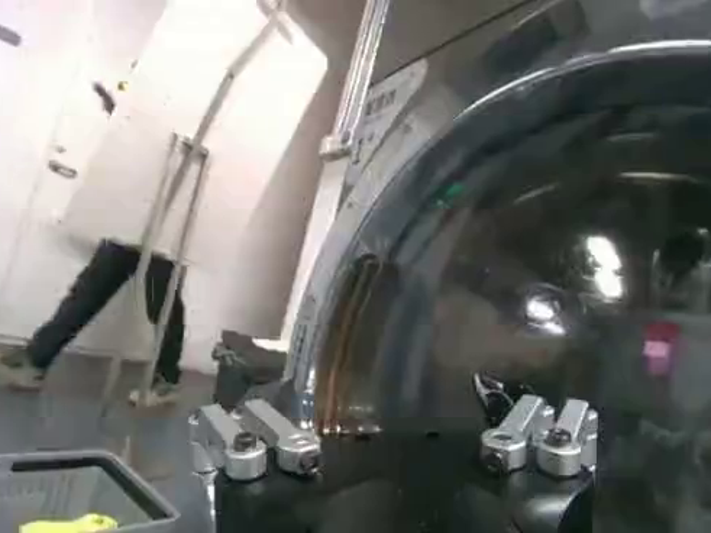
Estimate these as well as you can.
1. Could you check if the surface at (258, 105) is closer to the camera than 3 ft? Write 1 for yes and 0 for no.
0
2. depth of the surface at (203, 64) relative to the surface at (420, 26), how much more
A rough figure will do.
3 ft
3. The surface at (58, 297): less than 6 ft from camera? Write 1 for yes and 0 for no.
0
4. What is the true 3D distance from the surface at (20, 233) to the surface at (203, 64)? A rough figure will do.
7 ft
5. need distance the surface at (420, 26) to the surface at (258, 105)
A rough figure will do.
4 ft
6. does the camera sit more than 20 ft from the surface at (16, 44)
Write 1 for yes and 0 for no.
0
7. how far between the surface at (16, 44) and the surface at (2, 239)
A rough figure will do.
4 ft
